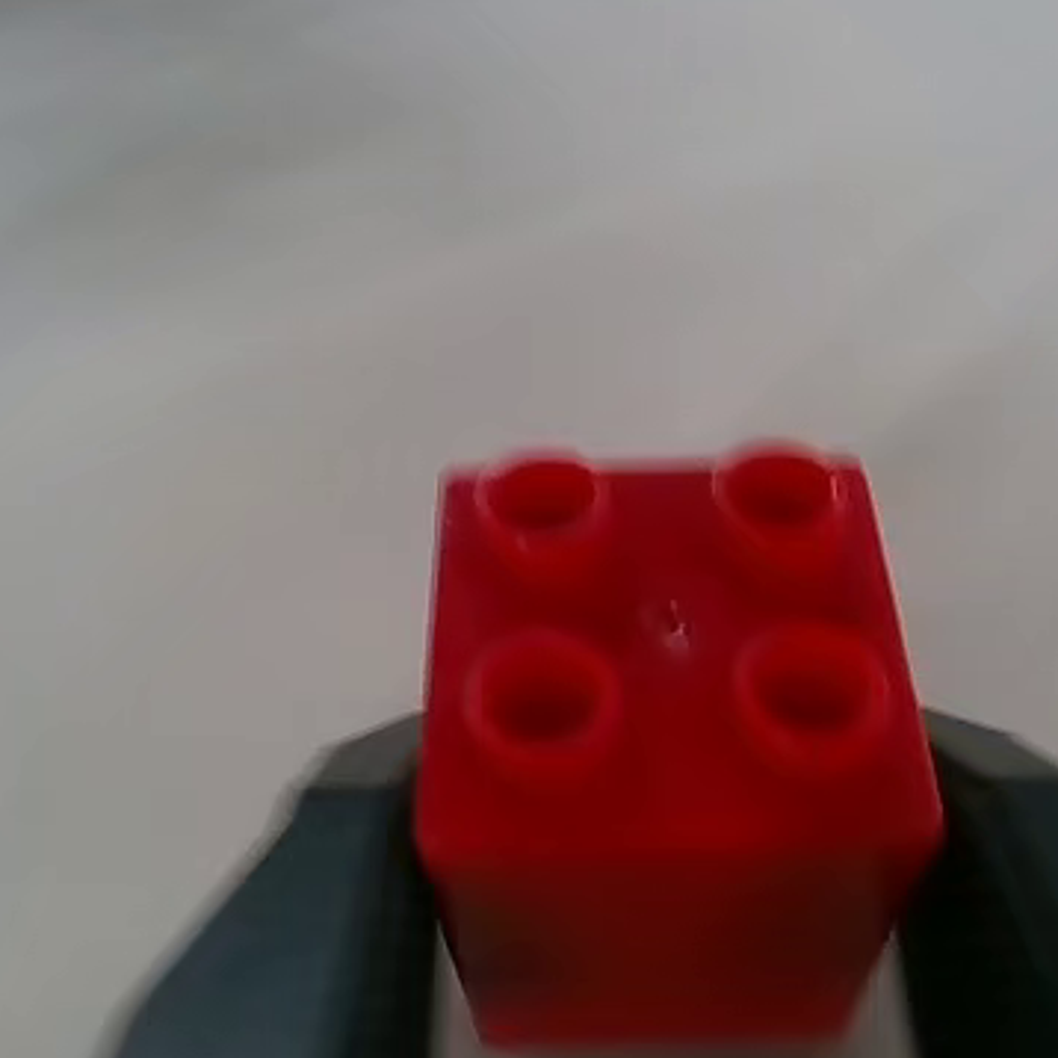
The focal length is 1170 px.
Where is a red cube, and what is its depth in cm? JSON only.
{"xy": [678, 823], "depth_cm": 6.9}
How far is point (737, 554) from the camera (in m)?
0.08
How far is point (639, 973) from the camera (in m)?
0.08
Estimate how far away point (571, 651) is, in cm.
7.4
